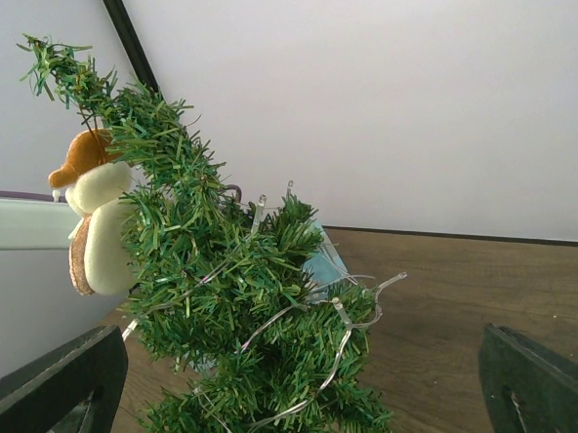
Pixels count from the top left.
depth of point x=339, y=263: 628mm.
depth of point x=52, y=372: 70mm.
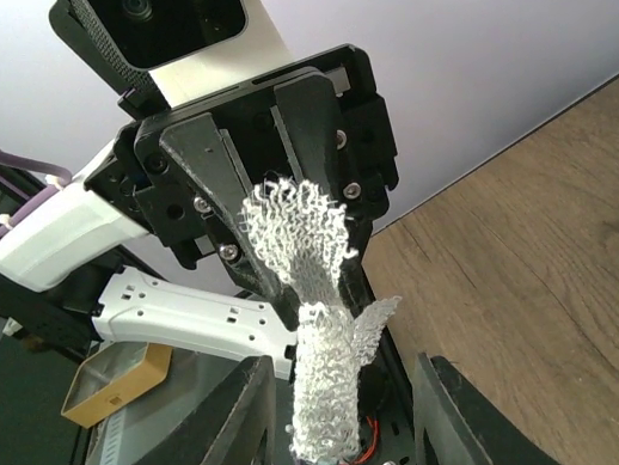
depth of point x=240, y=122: 165mm.
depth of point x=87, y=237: 365mm.
